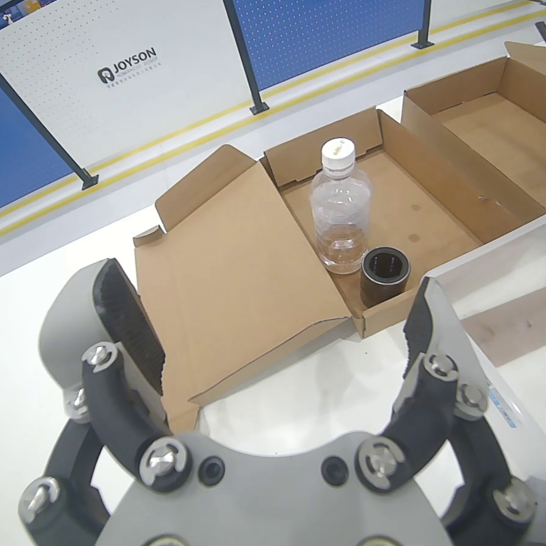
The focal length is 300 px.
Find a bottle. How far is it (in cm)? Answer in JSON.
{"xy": [340, 188], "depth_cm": 29.2}
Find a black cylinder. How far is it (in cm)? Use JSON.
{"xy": [384, 267], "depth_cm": 33.8}
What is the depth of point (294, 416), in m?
0.318
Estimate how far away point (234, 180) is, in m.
0.483
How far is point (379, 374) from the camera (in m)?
0.323
